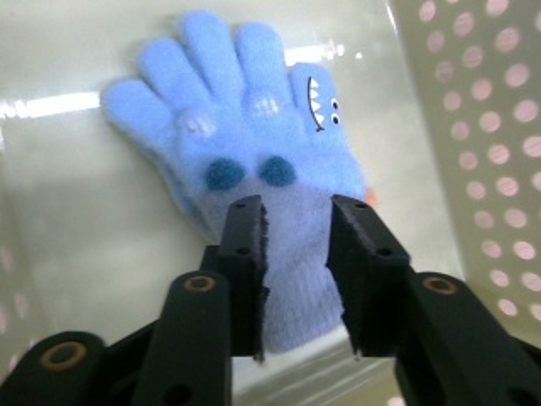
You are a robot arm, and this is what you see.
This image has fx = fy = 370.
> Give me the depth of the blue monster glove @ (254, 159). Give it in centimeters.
13.7 cm from the camera.
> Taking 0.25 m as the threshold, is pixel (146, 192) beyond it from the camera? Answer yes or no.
no
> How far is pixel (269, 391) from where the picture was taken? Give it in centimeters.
Estimated at 16.3 cm.
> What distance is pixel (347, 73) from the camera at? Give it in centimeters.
18.4 cm from the camera.
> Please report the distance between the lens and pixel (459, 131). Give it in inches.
7.1 in.
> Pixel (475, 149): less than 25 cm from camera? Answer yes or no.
yes
